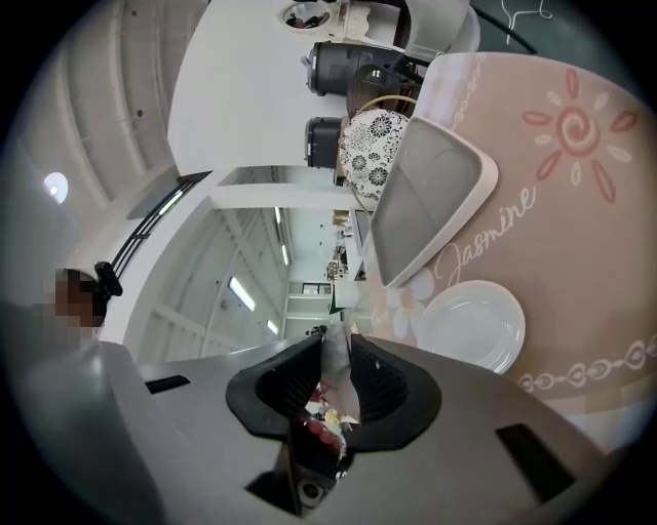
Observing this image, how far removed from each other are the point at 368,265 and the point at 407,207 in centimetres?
28.4

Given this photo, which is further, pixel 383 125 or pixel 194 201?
pixel 194 201

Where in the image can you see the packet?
(334, 381)

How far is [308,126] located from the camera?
4.242ft

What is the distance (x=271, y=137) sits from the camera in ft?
5.857

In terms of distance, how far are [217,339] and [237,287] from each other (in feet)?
3.027

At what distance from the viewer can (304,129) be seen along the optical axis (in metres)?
1.732

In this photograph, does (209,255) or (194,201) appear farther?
(209,255)

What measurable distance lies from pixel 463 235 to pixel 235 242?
3354 mm

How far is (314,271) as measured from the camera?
16.326 feet

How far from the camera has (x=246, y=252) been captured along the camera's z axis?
3121 mm

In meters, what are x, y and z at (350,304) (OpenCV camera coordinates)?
(0.444, 1.196, 4.302)

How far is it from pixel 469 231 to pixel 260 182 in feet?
14.646

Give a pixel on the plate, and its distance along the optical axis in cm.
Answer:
[470, 326], 13.7 cm

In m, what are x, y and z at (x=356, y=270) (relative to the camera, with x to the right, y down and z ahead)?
(0.204, 0.077, 1.435)

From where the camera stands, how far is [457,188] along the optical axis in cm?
14.9

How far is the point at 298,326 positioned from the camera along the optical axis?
176.83 inches

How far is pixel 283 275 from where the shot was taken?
15.182ft

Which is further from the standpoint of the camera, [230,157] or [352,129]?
[230,157]
